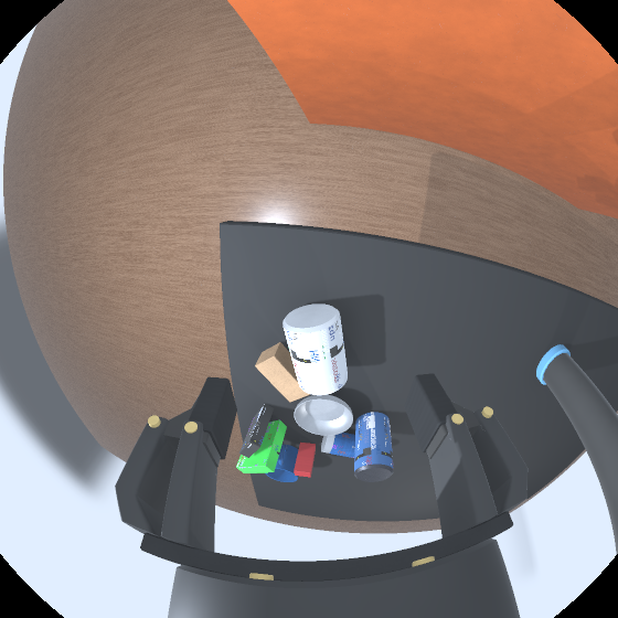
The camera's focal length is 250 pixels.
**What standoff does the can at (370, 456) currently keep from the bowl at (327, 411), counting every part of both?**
16 millimeters.

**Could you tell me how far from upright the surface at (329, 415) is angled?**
89 degrees.

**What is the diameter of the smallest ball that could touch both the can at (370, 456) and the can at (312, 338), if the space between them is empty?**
124 millimeters.

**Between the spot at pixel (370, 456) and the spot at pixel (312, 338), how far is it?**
227 millimeters.

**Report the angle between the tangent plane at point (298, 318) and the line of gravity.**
0 degrees.

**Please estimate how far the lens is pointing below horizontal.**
63 degrees.

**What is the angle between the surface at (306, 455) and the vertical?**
0 degrees.

